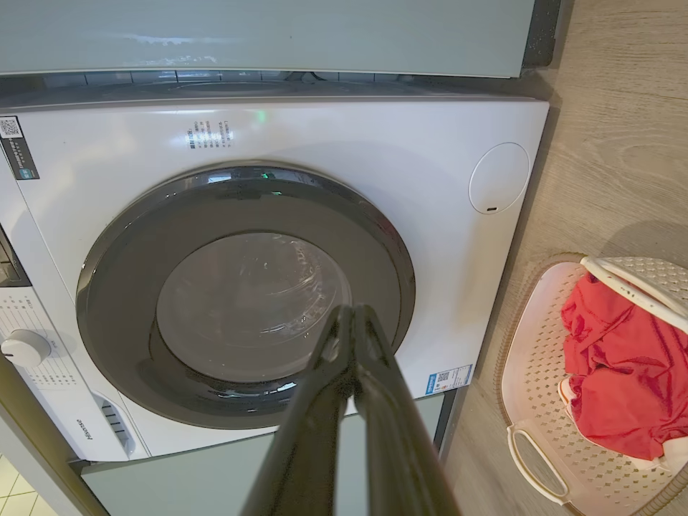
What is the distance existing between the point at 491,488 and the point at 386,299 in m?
0.62

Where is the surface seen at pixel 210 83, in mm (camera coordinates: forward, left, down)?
(438, 168, -218)

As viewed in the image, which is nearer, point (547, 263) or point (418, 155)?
point (547, 263)

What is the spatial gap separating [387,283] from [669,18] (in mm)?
470

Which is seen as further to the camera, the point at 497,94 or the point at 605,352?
the point at 497,94

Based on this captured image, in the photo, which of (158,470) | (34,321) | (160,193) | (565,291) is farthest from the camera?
(158,470)

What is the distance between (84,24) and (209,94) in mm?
133

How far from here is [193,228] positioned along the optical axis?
42.6 cm

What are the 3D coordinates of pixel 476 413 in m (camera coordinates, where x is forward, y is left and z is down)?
(0.848, -0.320, 0.375)

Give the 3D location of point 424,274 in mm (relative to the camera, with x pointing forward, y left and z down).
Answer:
(601, -136, 29)

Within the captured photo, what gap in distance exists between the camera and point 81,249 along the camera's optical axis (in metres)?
0.43

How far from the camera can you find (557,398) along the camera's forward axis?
1.625 feet

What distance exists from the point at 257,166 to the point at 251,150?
0.04 meters

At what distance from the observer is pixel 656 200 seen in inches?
16.35

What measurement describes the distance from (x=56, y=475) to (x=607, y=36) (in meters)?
1.08

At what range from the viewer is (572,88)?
1.664 ft

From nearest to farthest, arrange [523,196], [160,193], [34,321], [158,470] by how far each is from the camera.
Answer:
1. [160,193]
2. [34,321]
3. [523,196]
4. [158,470]

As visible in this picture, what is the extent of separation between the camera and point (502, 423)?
29.71 inches

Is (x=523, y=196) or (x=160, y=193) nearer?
(x=160, y=193)

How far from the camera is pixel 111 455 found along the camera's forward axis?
626mm

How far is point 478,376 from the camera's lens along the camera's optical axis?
2.707 feet

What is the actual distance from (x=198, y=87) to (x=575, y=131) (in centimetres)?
52.9

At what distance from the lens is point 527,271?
2.080 ft
